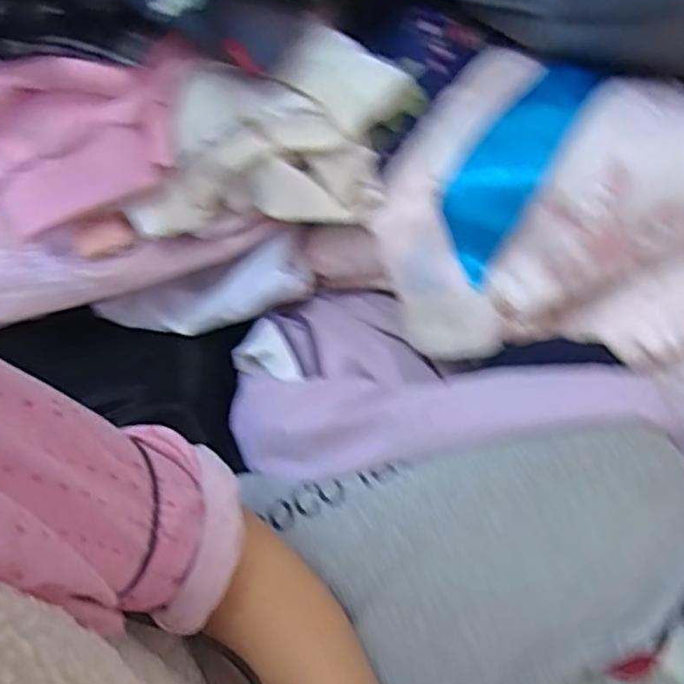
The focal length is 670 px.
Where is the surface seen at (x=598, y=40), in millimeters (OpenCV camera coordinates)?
(172, -195, 468)

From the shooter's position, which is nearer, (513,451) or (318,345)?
(513,451)

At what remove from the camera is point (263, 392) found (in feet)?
1.632

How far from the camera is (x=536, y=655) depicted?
1.243ft

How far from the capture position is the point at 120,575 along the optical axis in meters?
0.273

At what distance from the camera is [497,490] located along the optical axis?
40.7 centimetres

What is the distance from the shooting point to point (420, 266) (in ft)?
1.554

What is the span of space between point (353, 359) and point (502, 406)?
0.375 feet

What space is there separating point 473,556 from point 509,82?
331 mm

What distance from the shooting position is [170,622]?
0.313 meters

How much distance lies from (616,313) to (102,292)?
0.373 metres

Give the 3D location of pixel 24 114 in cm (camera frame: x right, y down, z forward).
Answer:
(-18.8, -13.1, 43.2)

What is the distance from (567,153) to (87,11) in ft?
0.954

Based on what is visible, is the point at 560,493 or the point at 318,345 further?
the point at 318,345

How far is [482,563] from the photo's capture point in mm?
390

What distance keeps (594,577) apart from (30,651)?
0.315 meters

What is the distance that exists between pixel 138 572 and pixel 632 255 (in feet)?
1.263

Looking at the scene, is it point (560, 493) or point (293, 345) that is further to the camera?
point (293, 345)

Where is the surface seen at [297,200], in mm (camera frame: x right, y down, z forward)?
(-26, -85, 443)

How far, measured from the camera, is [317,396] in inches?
18.59

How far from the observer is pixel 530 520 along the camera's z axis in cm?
39.2
